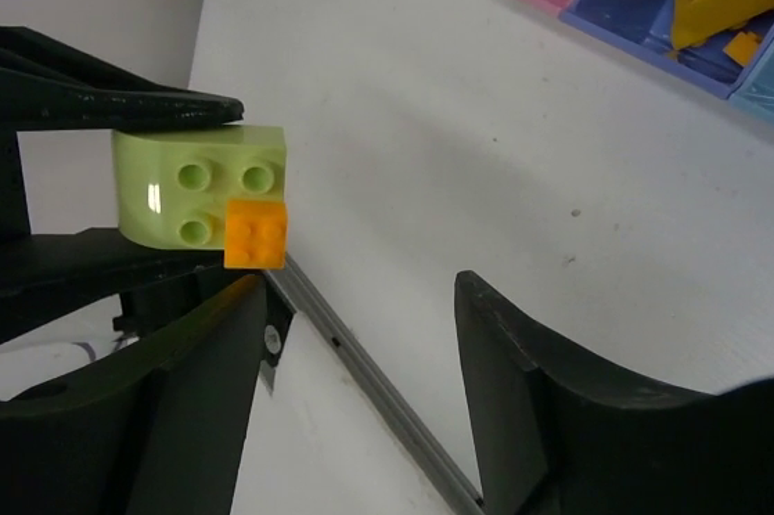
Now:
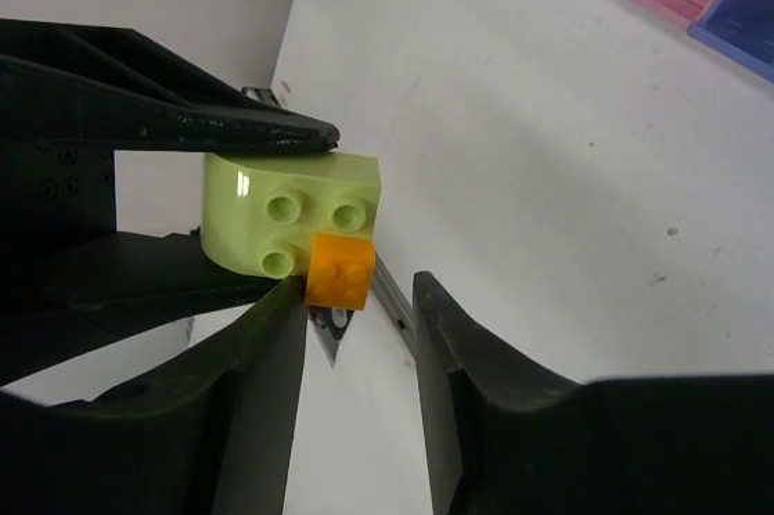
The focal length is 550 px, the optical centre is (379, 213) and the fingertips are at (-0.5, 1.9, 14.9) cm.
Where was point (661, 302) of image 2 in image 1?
[573, 282]
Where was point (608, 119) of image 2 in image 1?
[507, 114]
